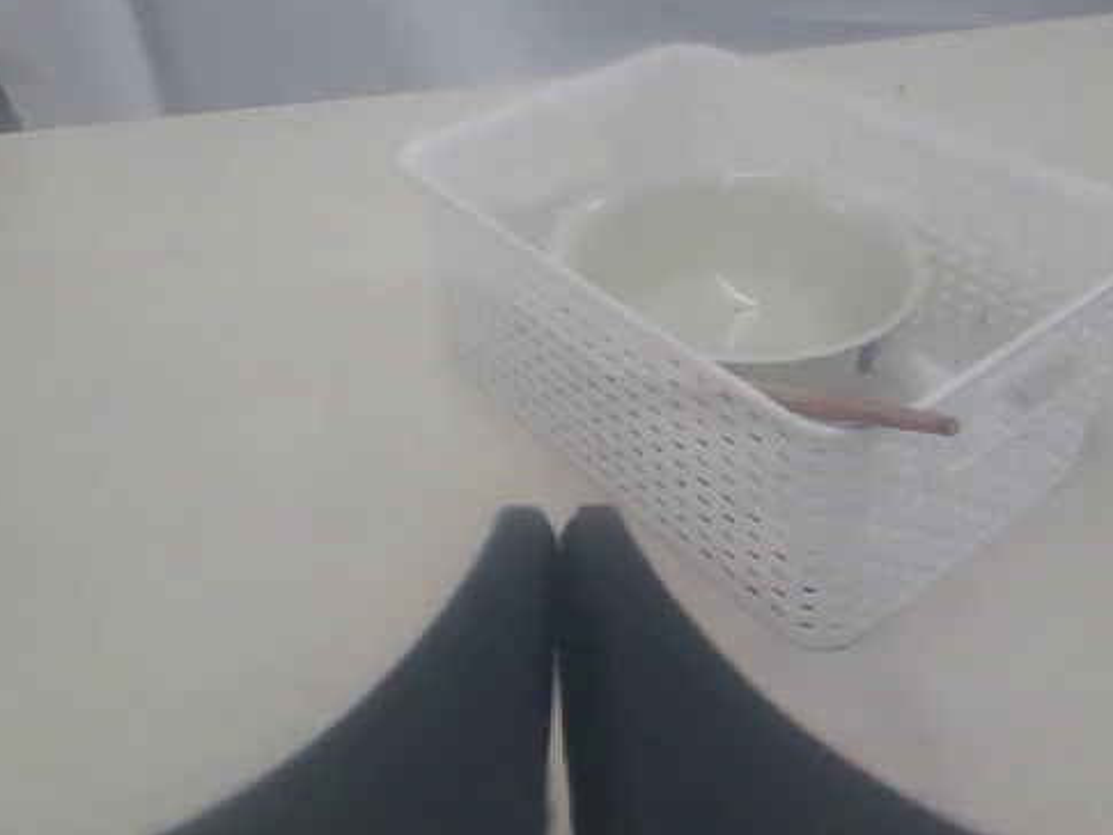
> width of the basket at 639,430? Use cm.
24.5 centimeters
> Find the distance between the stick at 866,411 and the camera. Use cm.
26.9 centimeters
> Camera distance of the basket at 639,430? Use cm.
33.5 centimeters
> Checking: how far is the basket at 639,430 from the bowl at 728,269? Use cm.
15.4 centimeters
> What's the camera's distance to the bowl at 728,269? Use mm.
472 millimeters
